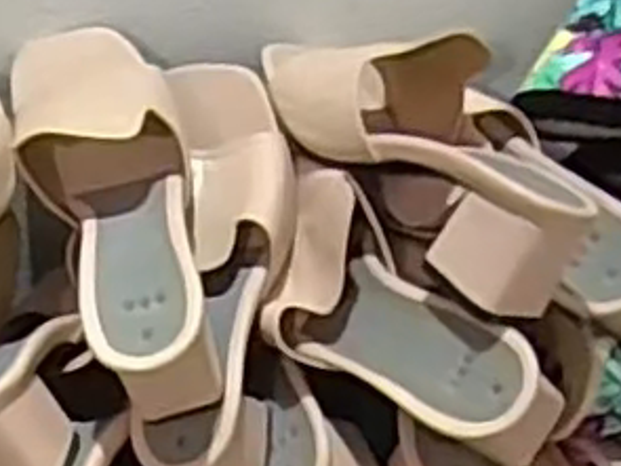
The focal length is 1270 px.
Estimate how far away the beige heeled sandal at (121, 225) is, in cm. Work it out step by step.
Opposite edges: (72, 29), (173, 416)
Physical span ≈ 20.6 cm
Span in pixels = √((173 - 72)² + (416 - 29)²) = 400 px
Depth = focal length · physical span / span in pixels = 1270 · 20.6 / 400 = 65.4 cm
